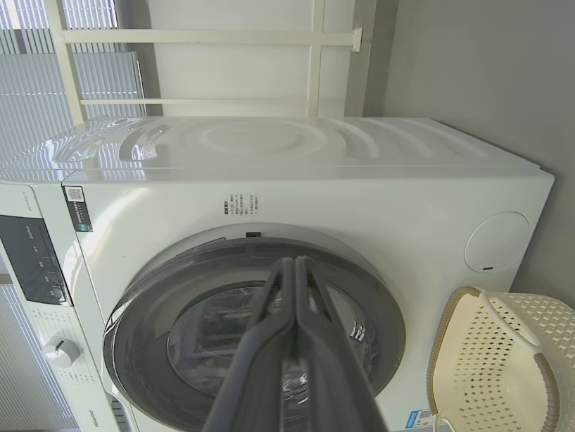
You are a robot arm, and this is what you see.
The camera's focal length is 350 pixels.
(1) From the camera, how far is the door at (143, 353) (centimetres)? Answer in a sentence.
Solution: From the lens, the door at (143, 353) is about 48.8 cm away.
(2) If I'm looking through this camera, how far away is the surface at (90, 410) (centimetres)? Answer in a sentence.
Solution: Measured from the camera, the surface at (90, 410) is 60.9 cm away.
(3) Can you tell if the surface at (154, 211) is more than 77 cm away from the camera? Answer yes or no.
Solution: No.
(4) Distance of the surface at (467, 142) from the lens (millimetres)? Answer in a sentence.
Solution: The camera is separated from the surface at (467, 142) by 576 mm.
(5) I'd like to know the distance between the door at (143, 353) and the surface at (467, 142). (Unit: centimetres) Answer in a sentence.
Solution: The straight-line distance between the door at (143, 353) and the surface at (467, 142) is 60.8 cm.
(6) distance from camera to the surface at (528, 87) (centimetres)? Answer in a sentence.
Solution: From where the picture was taken, the surface at (528, 87) is about 50.2 cm away.
